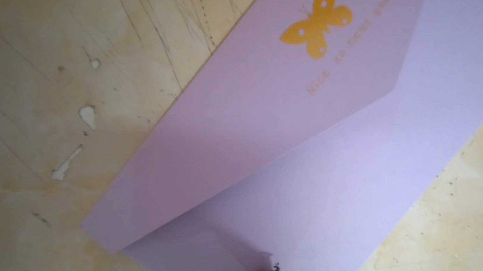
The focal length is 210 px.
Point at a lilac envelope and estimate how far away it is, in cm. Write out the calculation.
Position in the image: (315, 208)
Edges: (232, 30), (424, 189)
Apparent size = sqrt((424 - 232)^2 + (189 - 30)^2) = 249 px
Actual size: about 10.8 cm
Distance = focal length * actual size / apparent size = 210 * 10.8 / 249 = 9.1 cm
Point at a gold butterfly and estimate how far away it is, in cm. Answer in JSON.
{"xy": [307, 31], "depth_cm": 8.0}
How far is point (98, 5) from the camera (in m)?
0.068
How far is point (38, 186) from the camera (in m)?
0.075
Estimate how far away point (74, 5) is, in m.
0.067
